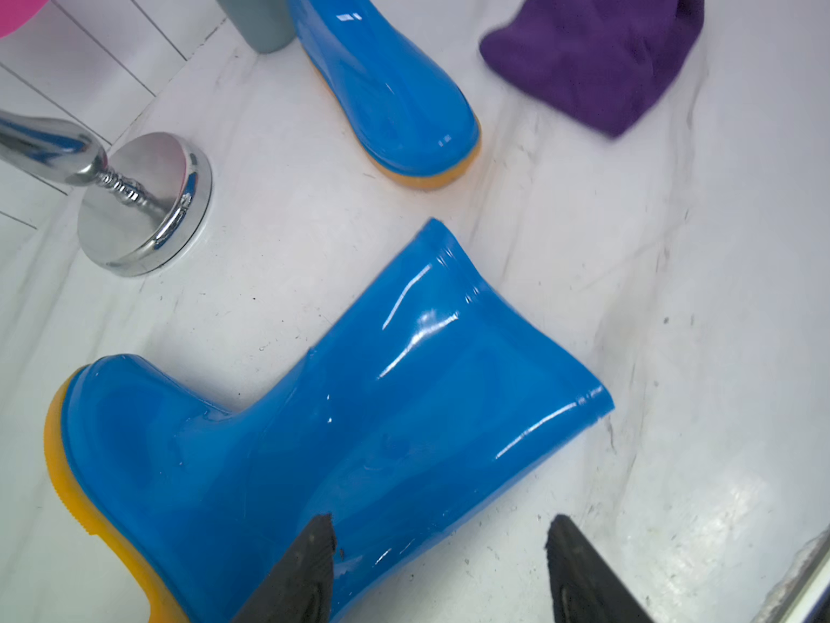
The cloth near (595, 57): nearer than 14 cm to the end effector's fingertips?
nope
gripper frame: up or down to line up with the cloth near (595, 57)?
up
